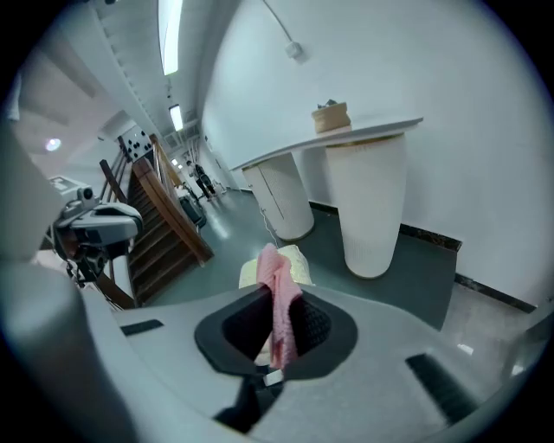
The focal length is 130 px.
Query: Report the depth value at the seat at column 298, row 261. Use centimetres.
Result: Maybe 44.7 cm.
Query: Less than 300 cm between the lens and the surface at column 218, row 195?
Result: nope
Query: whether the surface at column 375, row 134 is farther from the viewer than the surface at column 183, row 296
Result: nope
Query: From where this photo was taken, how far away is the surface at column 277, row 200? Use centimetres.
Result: I'd say 95.7 cm.
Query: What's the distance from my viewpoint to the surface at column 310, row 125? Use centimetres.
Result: Estimated at 86.1 cm.
